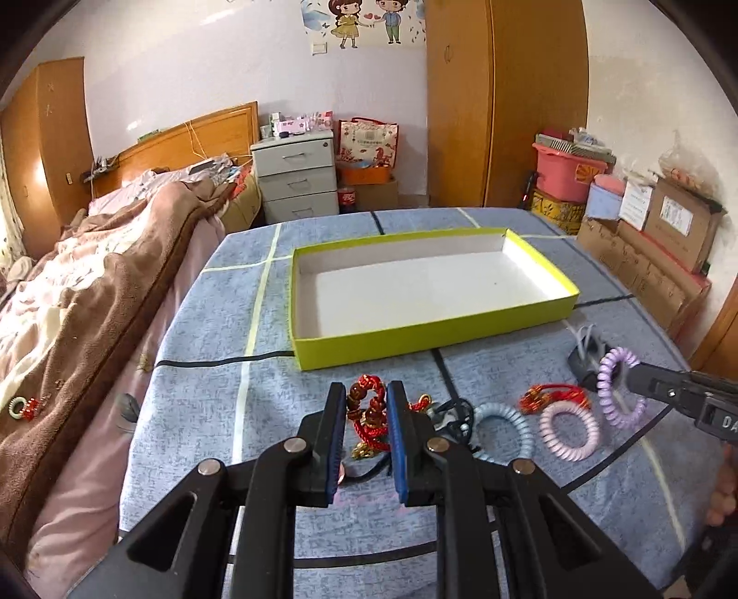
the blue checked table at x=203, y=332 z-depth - 253 millimetres
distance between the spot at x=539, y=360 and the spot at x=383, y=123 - 1731 millimetres
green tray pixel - x=429, y=334
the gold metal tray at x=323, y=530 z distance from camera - Gold metal tray not found
